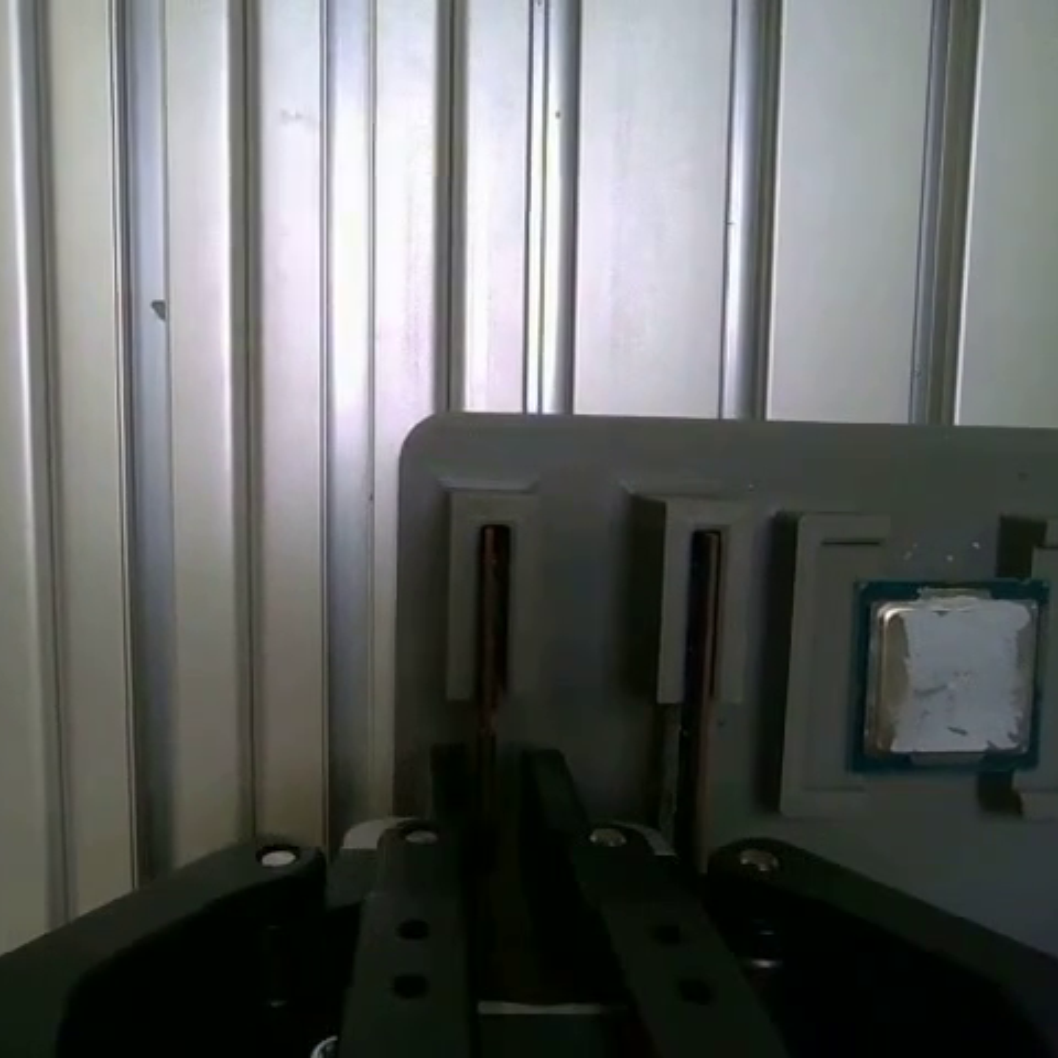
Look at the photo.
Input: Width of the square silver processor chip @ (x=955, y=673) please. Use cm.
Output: About 3.2 centimeters, judging by the image.
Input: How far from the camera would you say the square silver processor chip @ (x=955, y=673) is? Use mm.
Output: Close to 160 millimeters.
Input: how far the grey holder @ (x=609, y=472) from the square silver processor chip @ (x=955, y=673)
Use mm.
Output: ~74 millimeters
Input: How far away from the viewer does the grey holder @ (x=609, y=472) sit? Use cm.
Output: Roughly 16.4 centimeters.
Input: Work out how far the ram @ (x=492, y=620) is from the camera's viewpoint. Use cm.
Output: I'd say 14.6 centimeters.
